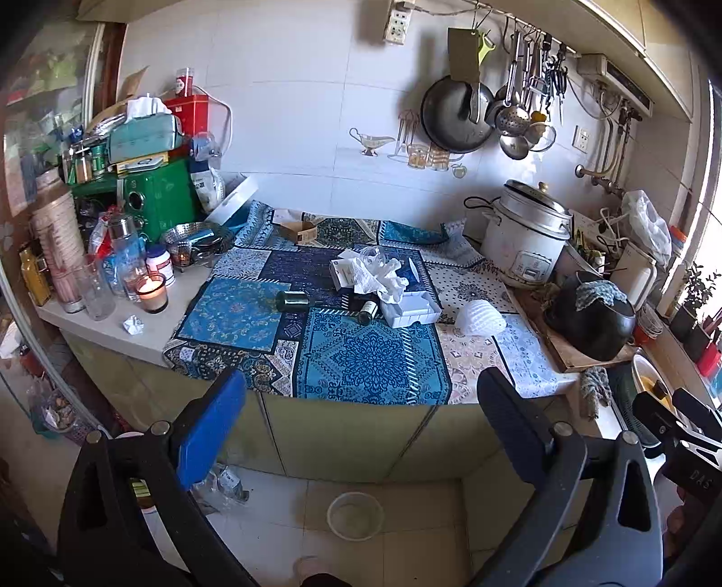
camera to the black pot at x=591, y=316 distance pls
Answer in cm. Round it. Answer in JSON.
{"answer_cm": 46}
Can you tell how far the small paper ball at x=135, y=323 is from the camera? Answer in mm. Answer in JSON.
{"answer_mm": 392}
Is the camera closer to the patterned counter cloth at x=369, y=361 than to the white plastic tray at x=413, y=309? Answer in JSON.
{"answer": true}
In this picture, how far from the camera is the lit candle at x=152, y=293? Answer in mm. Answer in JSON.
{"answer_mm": 427}
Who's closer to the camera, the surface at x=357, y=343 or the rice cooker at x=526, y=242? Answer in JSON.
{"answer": "surface at x=357, y=343"}
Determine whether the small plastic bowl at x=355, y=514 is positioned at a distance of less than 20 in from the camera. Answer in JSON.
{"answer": false}
